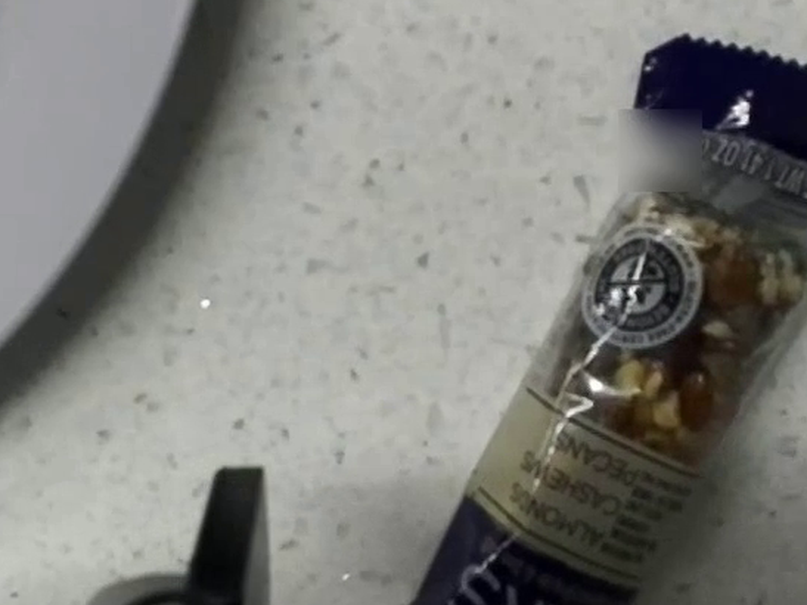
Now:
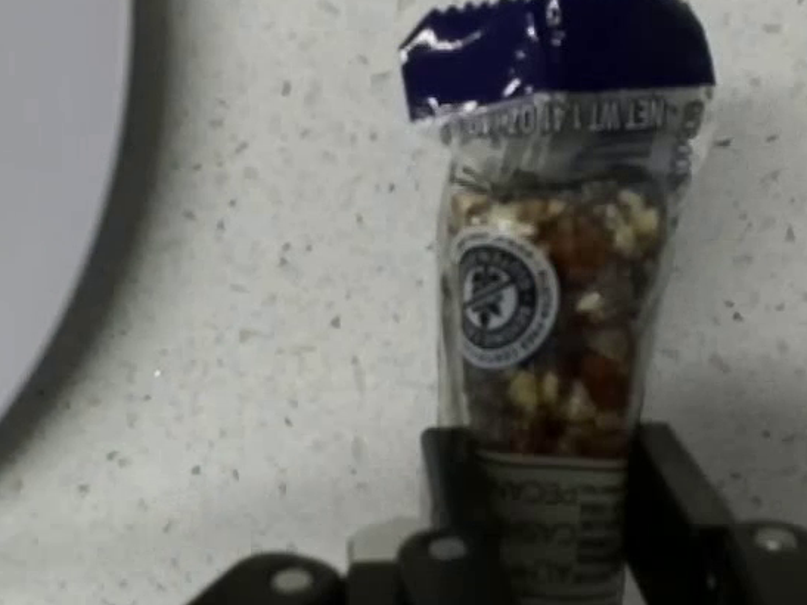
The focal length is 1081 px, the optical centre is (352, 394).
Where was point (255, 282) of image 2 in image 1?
[333, 203]
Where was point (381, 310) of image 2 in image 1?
[478, 251]
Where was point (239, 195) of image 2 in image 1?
[324, 96]
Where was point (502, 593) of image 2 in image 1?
on the gripper
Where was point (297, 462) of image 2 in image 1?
[360, 426]
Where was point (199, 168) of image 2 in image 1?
[280, 59]
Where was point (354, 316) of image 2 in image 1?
[446, 255]
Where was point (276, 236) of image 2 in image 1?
[363, 150]
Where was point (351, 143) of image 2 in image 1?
[464, 45]
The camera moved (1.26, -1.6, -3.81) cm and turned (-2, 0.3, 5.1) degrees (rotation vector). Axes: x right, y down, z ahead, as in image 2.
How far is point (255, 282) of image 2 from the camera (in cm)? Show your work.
Match in image 1: (333, 203)
Lens distortion: small
Corrected for the turn = (333, 203) rotated by (2, -0.3, -5.1) degrees = (308, 167)
Shift in y = 167 - 282 = -115 px
Pixels from centre = 167 - 394 = -227 px
Depth = (focal length × move down - pixels from centre × move ahead) / shift = (1081 × (-1.6) - (-227) × (-3.81)) / (-115) = (-1729.6 - 864.87) / (-115) = -2594.47 / (-115) = 22.6 cm
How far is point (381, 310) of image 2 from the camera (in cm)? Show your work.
Match in image 1: (478, 251)
Lens distortion: small
Corrected for the turn = (478, 251) rotated by (2, -0.3, -5.1) degrees = (458, 202)
Shift in y = 202 - 310 = -108 px
Pixels from centre = 202 - 394 = -192 px
Depth = (focal length × move down - pixels from centre × move ahead) / shift = (1081 × (-1.6) - (-192) × (-3.81)) / (-108) = (-1729.6 - 731.52) / (-108) = -2461.12 / (-108) = 22.8 cm
